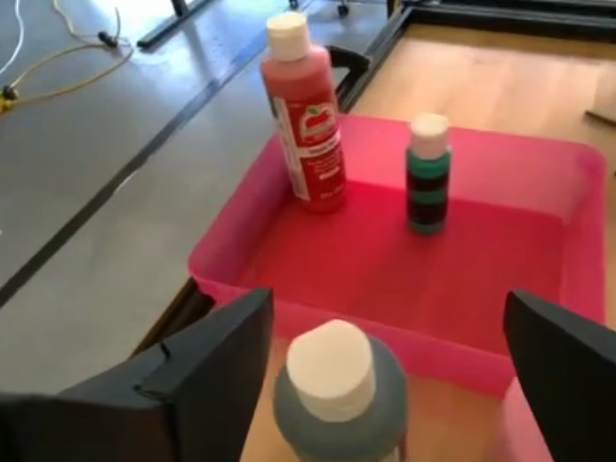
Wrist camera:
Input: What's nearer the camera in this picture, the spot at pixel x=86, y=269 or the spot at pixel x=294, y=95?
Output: the spot at pixel x=294, y=95
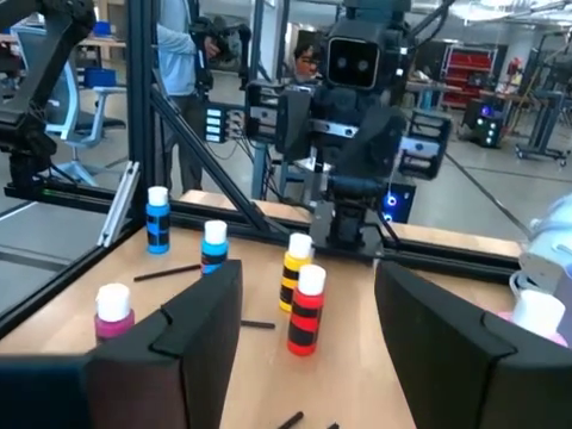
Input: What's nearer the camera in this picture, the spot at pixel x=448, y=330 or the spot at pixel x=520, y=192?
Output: the spot at pixel x=448, y=330
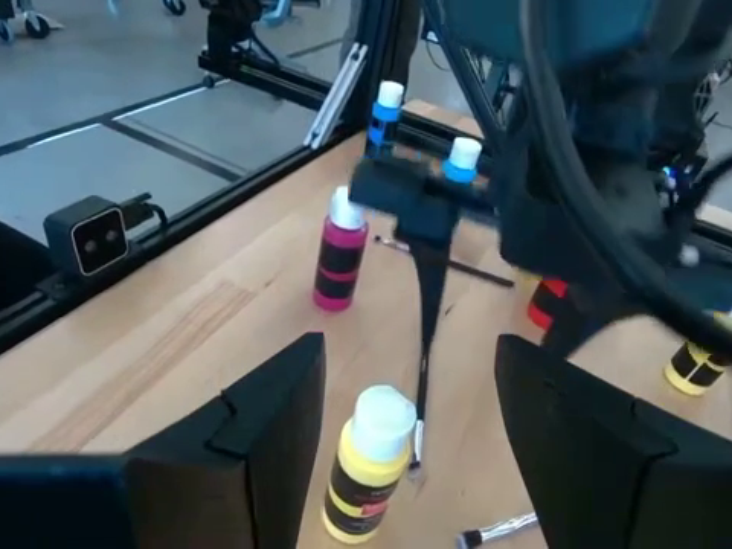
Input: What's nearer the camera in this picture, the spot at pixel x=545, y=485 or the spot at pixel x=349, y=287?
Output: the spot at pixel x=545, y=485
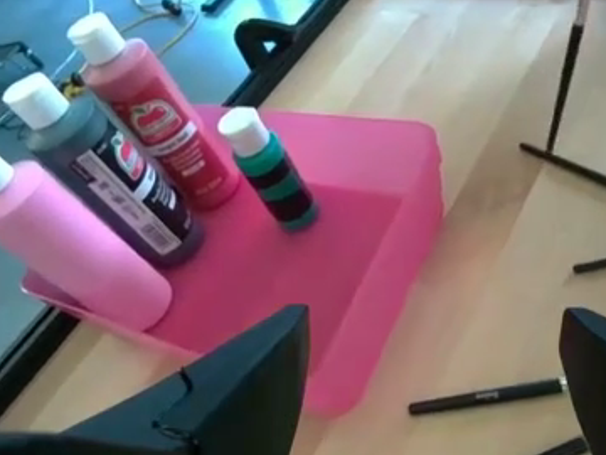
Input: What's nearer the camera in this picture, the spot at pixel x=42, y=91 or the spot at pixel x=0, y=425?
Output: the spot at pixel x=42, y=91
